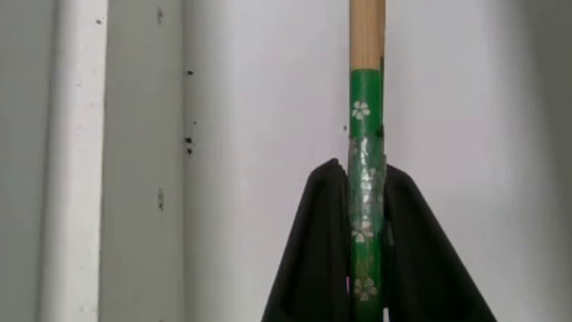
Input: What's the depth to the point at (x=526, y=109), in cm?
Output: 30.3
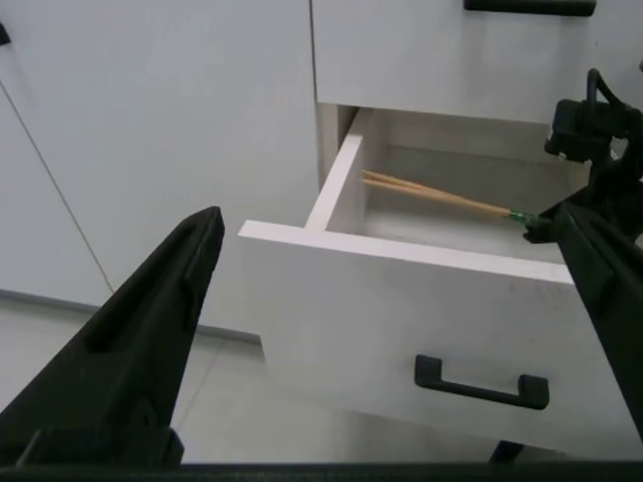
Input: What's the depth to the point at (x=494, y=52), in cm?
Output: 38.5
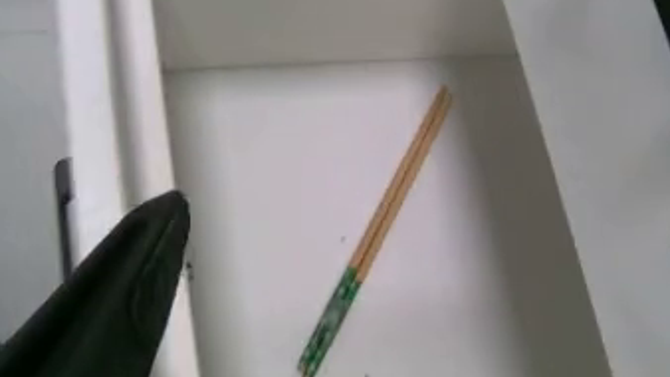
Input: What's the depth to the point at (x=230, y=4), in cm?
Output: 40.9
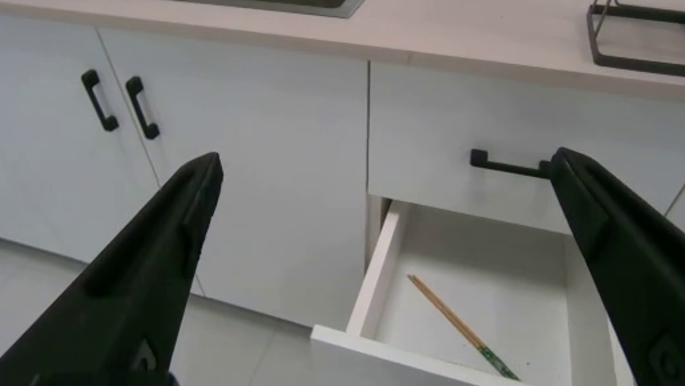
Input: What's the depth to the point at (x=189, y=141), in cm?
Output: 69.1
